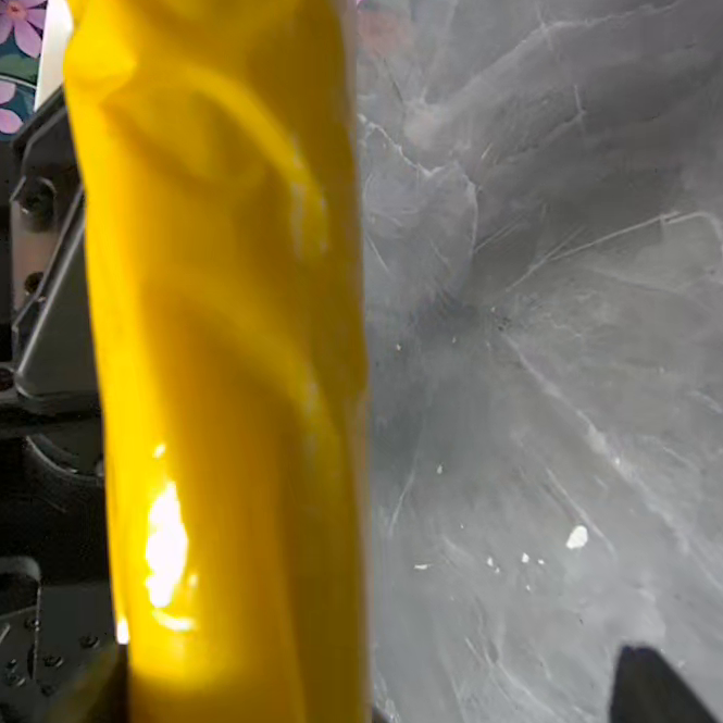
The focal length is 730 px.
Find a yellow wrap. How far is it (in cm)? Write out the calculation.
Position in the image: (187, 253)
Edge pixels: (99, 373), (363, 351)
Size in pixels = sqrt((363 - 99)^2 + (373 - 351)^2) = 265 px
True size: about 3.3 cm
Distance from the camera = focal length * true size / size in pixels = 730 * 3.3 / 265 = 9.1 cm
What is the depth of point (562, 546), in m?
0.331
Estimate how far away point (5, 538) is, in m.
0.240
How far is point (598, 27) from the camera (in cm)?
41.0
